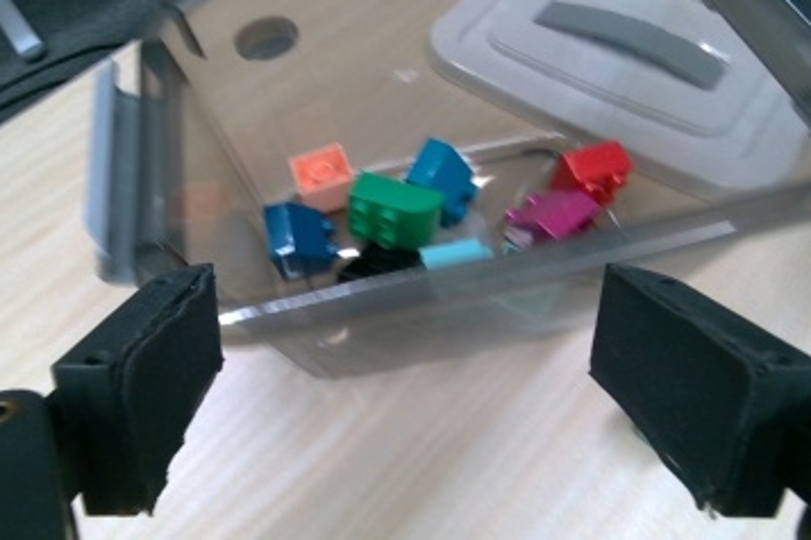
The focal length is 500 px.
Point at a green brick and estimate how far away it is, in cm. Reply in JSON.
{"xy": [394, 207], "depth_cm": 24.5}
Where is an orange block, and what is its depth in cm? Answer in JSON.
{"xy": [321, 166], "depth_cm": 28.2}
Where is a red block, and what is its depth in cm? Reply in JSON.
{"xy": [591, 171], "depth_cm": 25.7}
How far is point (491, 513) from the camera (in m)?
0.22
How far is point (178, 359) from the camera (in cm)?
7.9
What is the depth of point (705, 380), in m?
0.07
